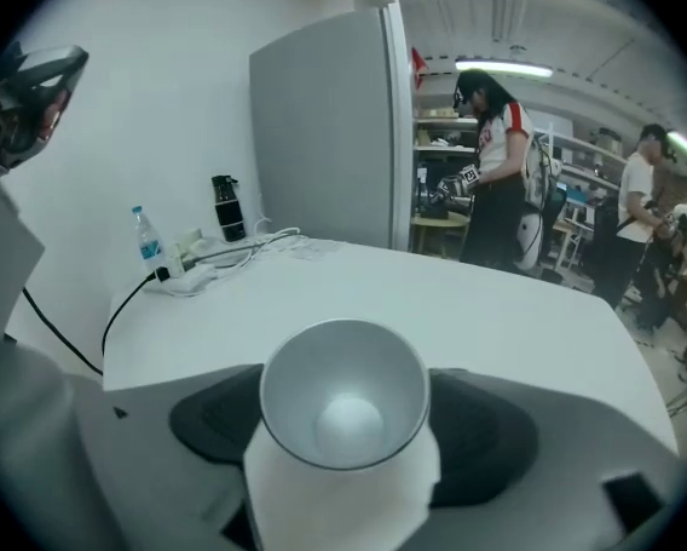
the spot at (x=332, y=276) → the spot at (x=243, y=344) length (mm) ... 209
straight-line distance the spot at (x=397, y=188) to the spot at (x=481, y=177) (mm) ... 693
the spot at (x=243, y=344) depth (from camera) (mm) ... 226
